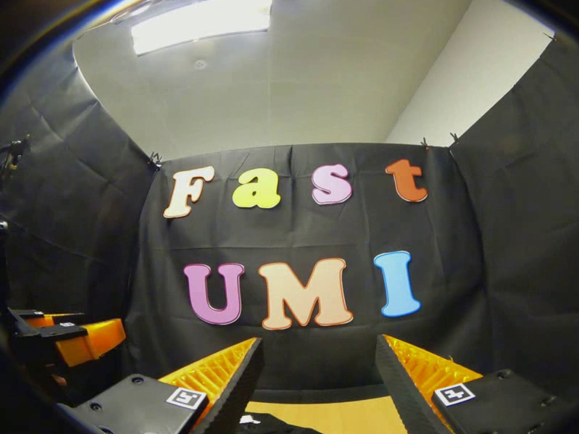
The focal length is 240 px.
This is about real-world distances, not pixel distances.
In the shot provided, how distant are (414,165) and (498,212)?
52.6 cm

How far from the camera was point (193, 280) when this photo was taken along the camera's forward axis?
932mm

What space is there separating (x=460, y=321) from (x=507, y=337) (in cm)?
26.4

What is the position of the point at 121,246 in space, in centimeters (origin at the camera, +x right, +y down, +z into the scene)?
(-80.9, 11.9, 92.3)

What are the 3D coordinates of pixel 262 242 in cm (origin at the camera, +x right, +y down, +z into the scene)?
(-11.3, 11.7, 100.0)

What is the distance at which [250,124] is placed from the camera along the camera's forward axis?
2.338 metres

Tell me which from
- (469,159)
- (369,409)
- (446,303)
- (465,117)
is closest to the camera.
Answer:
(369,409)

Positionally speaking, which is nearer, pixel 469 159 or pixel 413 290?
pixel 413 290

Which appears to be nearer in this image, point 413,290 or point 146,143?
point 413,290

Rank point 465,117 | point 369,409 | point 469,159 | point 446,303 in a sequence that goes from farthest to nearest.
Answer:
point 465,117
point 469,159
point 446,303
point 369,409

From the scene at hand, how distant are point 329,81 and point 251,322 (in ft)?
7.520

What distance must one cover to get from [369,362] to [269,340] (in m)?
0.400

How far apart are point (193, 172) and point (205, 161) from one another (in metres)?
0.107

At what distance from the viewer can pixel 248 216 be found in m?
1.072

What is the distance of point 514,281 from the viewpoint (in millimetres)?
604

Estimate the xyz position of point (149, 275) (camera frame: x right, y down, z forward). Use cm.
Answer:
(-66.9, 28.0, 95.5)

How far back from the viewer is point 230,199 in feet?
3.704

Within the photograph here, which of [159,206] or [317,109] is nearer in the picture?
[159,206]

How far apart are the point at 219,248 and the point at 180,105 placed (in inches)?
68.96

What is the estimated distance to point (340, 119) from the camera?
2.414 meters

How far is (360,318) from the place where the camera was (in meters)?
0.792

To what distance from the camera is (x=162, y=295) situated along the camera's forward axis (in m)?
0.904

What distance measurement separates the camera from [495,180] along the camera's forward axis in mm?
797
